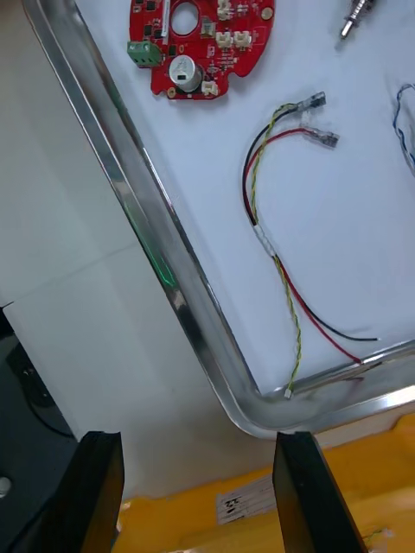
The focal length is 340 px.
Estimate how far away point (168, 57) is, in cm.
21.1
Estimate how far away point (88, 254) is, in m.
0.255
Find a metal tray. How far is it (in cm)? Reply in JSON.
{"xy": [62, 33], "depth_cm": 20.0}
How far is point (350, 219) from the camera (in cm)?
22.4
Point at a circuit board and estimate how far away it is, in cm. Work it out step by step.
Location: (220, 39)
Edges: (128, 49), (264, 49)
Size in the image = 264 - 128 = 136 px
True size ≈ 8.1 cm
Depth = focal length * true size / size in the image = 340 * 8.1 / 136 = 20.2 cm
